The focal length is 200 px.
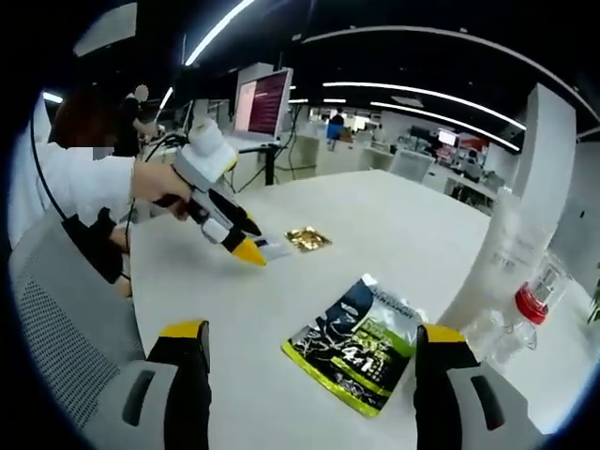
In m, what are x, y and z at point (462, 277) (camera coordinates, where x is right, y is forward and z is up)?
(0.292, 0.294, -0.083)

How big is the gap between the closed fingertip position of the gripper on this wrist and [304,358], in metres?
0.08

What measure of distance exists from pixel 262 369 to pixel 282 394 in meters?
0.03

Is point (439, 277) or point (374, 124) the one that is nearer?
point (439, 277)

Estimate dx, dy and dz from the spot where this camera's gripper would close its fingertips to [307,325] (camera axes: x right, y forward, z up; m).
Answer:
(-0.016, 0.075, -0.046)

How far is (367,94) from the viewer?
4150 millimetres

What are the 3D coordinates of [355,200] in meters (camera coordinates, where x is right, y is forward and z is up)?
(0.131, 0.569, 0.099)

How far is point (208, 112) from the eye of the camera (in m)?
3.62

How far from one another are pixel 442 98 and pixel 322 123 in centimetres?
319.6

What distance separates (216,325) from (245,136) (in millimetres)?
698

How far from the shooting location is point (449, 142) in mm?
3500

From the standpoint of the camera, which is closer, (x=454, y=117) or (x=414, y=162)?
(x=414, y=162)

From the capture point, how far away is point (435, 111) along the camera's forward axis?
3.55 m

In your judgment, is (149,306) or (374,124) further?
(374,124)

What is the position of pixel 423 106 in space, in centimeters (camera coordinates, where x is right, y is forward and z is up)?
(284.3, 367.1, 323.3)

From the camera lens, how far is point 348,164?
8.786 feet

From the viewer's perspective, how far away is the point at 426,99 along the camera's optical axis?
11.291 feet

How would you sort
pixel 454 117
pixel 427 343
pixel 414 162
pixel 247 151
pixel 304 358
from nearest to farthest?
pixel 427 343, pixel 304 358, pixel 247 151, pixel 414 162, pixel 454 117

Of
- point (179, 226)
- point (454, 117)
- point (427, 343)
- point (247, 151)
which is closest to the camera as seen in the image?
point (427, 343)

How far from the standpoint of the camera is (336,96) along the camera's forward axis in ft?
14.57

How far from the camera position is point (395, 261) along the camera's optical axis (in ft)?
1.07

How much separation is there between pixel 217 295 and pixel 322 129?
335.1 centimetres

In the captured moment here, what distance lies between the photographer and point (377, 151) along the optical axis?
242.5 centimetres

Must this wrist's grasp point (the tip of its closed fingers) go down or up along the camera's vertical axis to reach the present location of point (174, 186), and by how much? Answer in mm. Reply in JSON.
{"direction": "up", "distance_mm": 114}

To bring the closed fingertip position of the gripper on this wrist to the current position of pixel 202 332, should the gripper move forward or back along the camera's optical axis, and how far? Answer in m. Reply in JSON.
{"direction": "back", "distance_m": 0.046}

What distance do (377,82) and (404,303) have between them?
5.31m

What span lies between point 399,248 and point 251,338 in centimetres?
30.7
